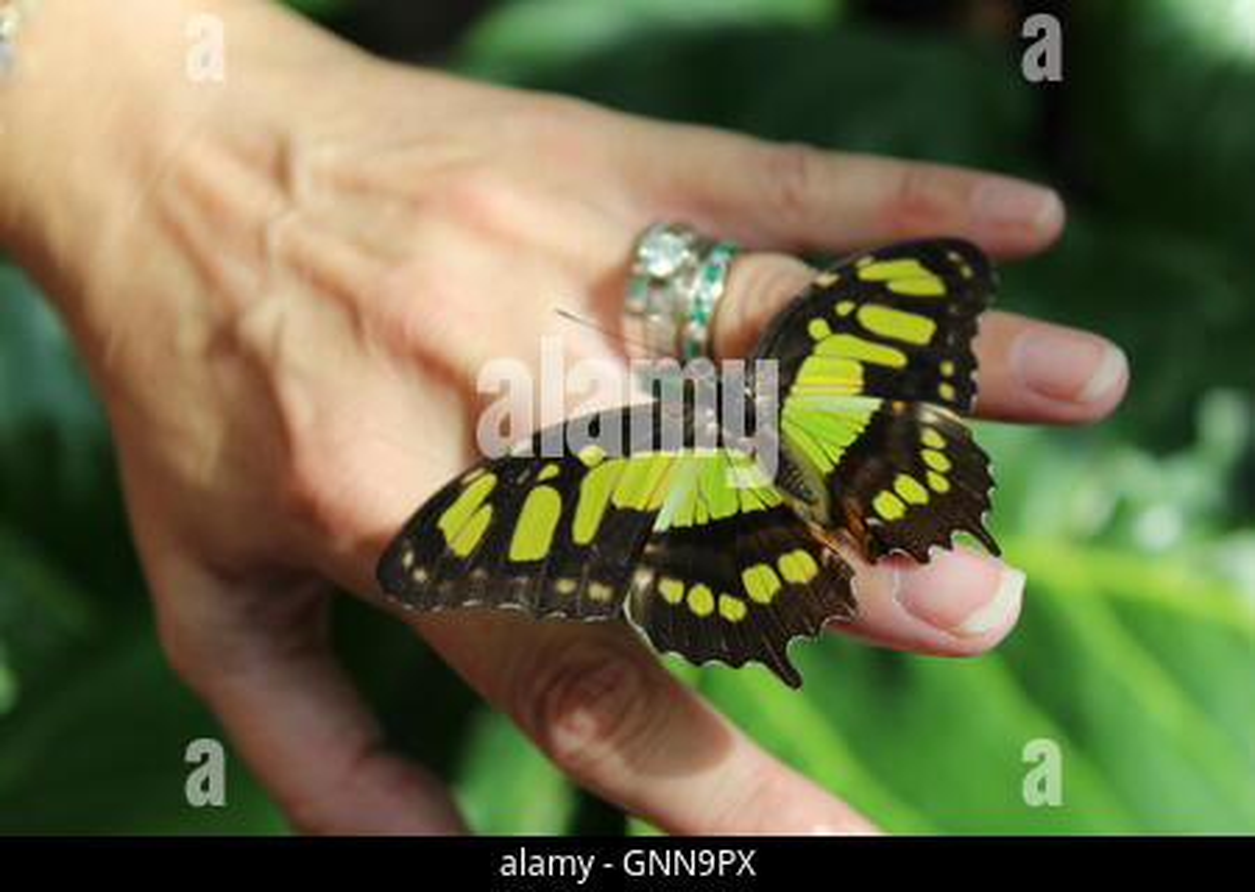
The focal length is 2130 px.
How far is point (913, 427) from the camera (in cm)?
29.2
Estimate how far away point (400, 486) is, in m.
0.309
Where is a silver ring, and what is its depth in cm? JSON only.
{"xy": [673, 291], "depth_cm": 31.3}
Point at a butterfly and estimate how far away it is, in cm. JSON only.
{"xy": [718, 491], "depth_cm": 28.7}
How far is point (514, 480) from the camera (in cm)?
27.9
